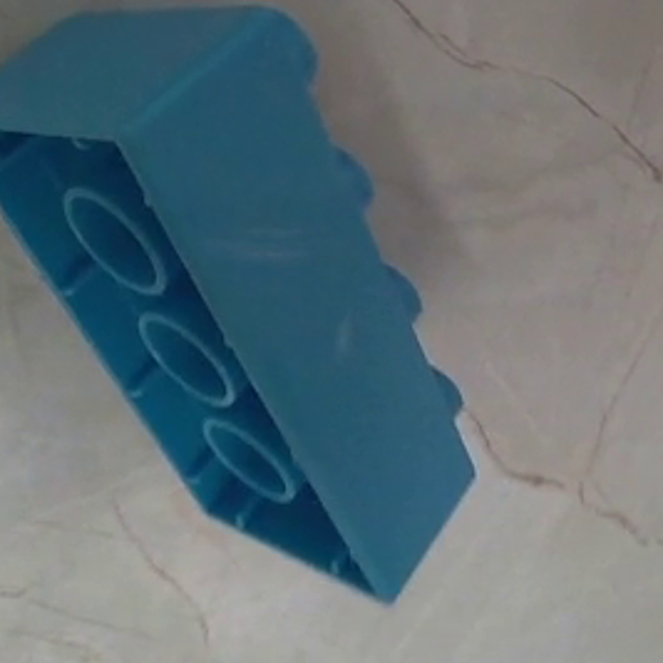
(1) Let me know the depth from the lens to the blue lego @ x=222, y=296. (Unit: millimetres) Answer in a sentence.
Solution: The blue lego @ x=222, y=296 appears at a camera distance of 83 millimetres.
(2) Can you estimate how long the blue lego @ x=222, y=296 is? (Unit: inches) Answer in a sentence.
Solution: The estimate for the length of the blue lego @ x=222, y=296 is 2.7 inches.
